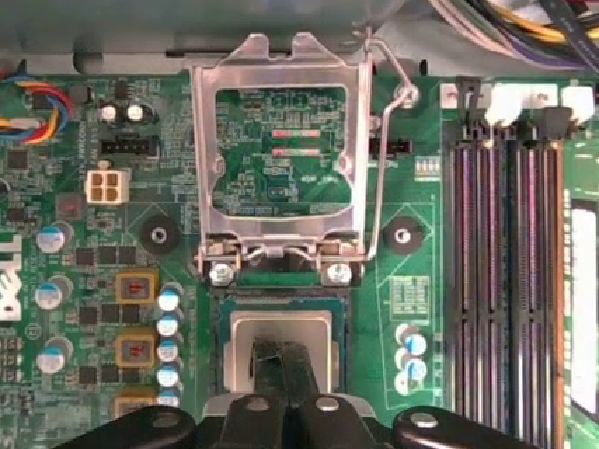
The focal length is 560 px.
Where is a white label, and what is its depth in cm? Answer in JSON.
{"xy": [584, 225], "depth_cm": 15.2}
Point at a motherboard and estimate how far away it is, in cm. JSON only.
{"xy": [61, 295], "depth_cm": 16.4}
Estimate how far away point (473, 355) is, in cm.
16.7
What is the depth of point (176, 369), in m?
0.17
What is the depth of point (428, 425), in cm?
9.6
